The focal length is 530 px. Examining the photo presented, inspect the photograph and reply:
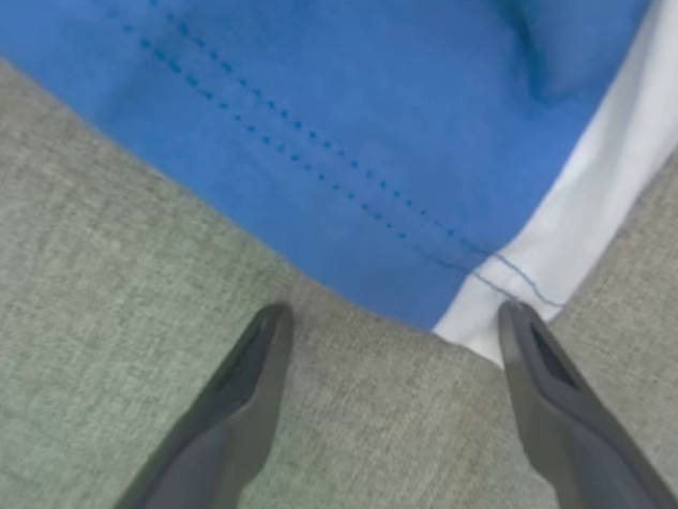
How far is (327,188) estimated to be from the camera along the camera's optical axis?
94 mm

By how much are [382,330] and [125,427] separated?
5.1cm

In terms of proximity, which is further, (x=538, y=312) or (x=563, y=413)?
(x=538, y=312)

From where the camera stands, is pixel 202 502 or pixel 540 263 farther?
pixel 540 263

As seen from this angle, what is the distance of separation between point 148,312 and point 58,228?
0.021 m

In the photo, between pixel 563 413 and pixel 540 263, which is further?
pixel 540 263

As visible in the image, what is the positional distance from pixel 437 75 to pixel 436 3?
0.012 metres

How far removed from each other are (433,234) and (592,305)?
1.50 inches

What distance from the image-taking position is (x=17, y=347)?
97 mm

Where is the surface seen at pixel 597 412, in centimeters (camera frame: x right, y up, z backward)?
(3.9, -2.4, -7.5)

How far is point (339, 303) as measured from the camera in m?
0.099

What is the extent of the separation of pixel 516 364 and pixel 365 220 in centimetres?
3.8

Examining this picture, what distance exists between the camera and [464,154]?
0.095 meters

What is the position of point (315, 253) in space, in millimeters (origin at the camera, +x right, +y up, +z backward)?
(-4, 0, -97)

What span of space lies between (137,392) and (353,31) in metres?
0.076

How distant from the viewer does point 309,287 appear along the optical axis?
99mm

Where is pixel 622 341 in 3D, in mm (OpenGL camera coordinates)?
(60, -18, -105)

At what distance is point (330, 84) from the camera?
9.2 cm

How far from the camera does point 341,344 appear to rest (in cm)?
10.0

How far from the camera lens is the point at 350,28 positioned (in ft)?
0.299

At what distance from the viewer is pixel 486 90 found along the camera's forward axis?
9.5cm
